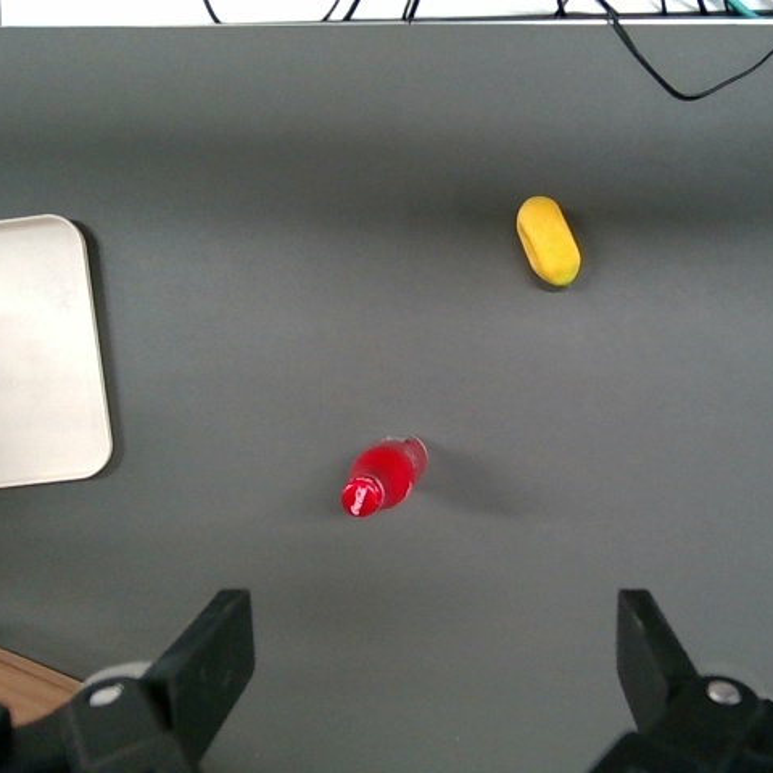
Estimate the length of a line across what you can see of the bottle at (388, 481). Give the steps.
True size ≈ 5.3 cm
Opposite edges: (360, 454), (405, 498)
Apparent size = √((405 − 360)² + (498 − 454)²) = 63 px
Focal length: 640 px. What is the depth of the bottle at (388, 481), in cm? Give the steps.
Distance from the camera = focal length × true size / apparent size = 640 × 5.3 / 63 = 53.8 cm
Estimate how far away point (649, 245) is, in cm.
61.3
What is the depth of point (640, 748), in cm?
8.8
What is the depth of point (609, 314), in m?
0.619
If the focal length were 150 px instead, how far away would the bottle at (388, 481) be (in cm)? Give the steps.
Distance from the camera = focal length × true size / apparent size = 150 × 5.3 / 63 = 12.6 cm
